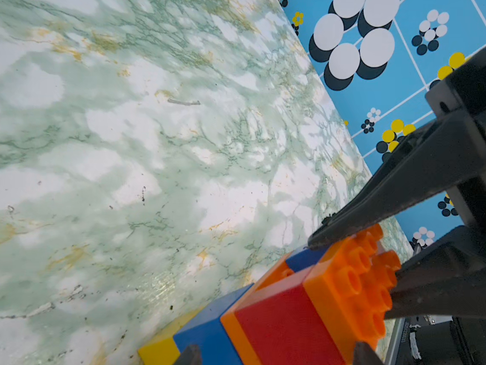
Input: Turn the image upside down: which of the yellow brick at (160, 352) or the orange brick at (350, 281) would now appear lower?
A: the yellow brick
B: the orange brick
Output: B
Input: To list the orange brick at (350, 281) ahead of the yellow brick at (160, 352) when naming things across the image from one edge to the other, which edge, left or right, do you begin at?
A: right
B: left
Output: A
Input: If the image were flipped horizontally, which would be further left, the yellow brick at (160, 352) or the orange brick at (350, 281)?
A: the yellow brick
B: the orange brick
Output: B
